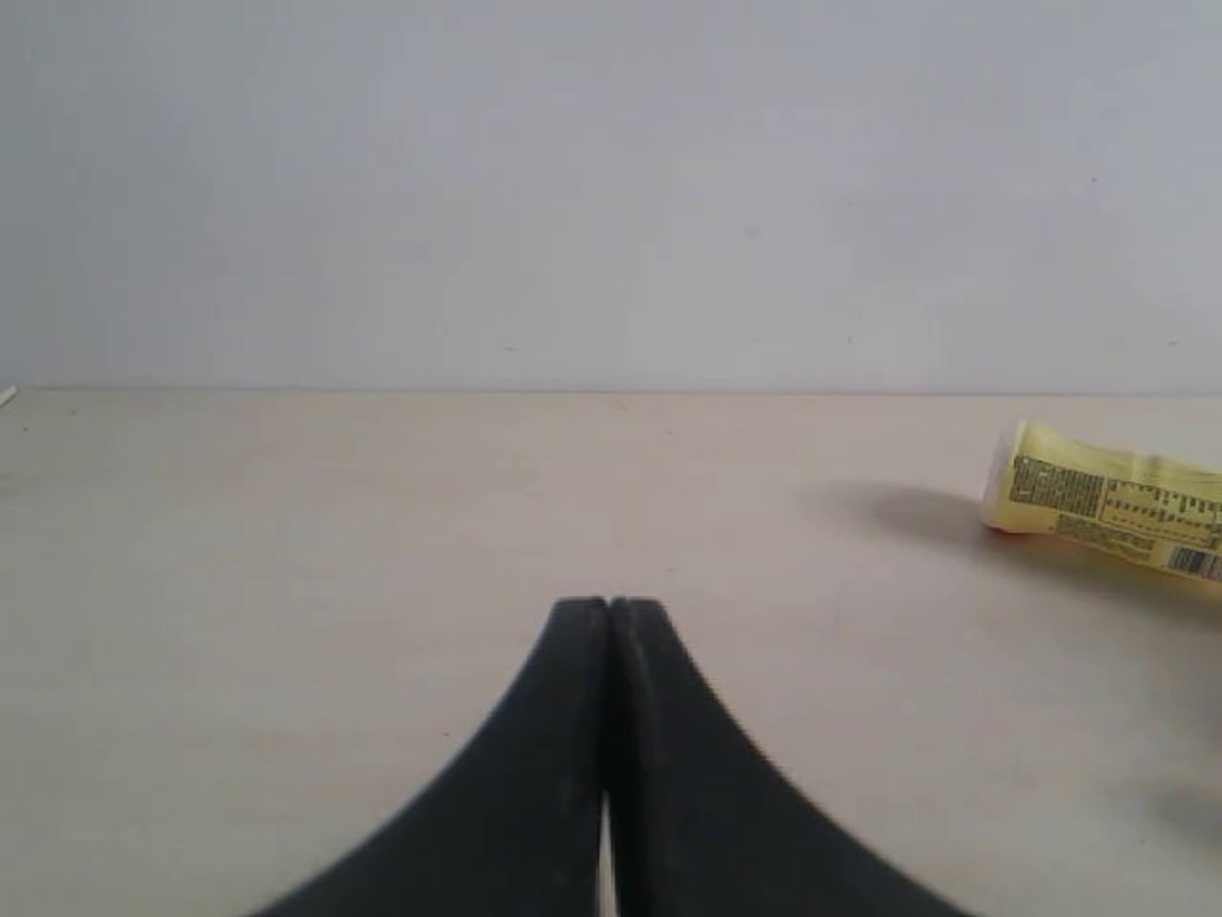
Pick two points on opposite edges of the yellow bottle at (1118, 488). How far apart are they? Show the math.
Physical size ≈ 5.7 cm
Endpoints: (1100, 551), (1130, 451)
Apparent size = √((1130 - 1100)² + (551 - 451)²) = 104 px
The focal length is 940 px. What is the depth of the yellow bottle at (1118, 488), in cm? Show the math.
Depth = focal length × physical size / apparent size = 940 × 5.7 / 104 = 51.5 cm
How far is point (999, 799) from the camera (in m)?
0.370
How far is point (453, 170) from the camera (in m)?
0.635
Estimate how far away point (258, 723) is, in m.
0.403
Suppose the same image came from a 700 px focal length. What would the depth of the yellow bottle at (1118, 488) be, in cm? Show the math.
Depth = focal length × physical size / apparent size = 700 × 5.7 / 104 = 38.4 cm
